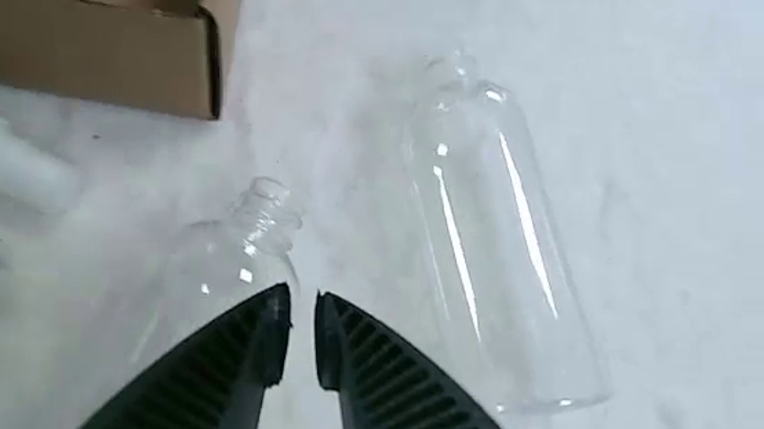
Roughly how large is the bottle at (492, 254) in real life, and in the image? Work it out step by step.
True size ≈ 12.1 cm
Opposite edges: (431, 62), (541, 409)
Size in the image = √((541 − 431)² + (409 − 62)²) = 364 px
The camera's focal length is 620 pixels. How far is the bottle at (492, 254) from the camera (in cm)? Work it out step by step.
Distance from the camera = focal length × true size ÷ size in the image = 620 × 12.1 ÷ 364 = 20.6 cm
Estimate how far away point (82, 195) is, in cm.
18.7
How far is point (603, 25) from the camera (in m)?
0.239
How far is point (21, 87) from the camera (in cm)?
19.1
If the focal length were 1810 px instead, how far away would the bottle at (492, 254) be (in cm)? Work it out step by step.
Distance from the camera = focal length × true size ÷ size in the image = 1810 × 12.1 ÷ 364 = 60.2 cm
